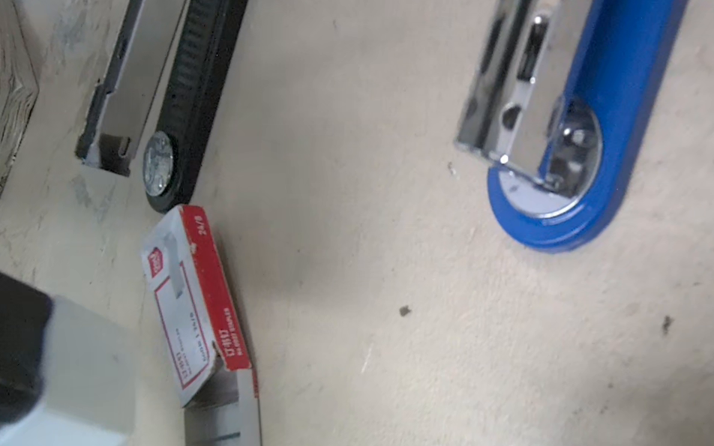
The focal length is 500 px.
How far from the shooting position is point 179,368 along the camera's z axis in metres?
0.24

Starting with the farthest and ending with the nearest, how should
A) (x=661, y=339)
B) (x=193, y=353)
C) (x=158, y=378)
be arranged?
1. (x=158, y=378)
2. (x=193, y=353)
3. (x=661, y=339)

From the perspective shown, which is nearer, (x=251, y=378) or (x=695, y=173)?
(x=695, y=173)

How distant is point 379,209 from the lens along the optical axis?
176mm

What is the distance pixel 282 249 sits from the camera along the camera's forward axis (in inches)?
8.46

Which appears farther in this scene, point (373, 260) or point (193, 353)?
point (193, 353)

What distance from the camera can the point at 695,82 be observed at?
0.343 ft

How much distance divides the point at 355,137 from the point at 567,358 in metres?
0.11

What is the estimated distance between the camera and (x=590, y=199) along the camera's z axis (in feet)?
0.37

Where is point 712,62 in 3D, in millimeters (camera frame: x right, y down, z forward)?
(79, -35, 102)

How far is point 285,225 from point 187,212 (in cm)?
5.1

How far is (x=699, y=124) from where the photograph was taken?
10.2 cm

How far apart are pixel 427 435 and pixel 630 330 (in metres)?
0.07

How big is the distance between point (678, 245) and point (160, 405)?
0.25 metres

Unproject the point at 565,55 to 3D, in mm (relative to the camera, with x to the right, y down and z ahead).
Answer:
(45, -34, 105)

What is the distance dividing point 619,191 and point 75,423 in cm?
12.6

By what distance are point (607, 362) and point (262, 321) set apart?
145mm

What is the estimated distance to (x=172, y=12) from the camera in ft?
0.83

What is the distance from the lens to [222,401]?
22.0cm

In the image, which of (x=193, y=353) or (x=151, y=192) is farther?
(x=151, y=192)

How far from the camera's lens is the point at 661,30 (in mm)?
106

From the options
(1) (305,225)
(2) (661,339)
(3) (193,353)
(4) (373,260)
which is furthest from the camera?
(3) (193,353)

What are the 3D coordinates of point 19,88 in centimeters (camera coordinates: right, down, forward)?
(-23.2, -8.5, 45.9)
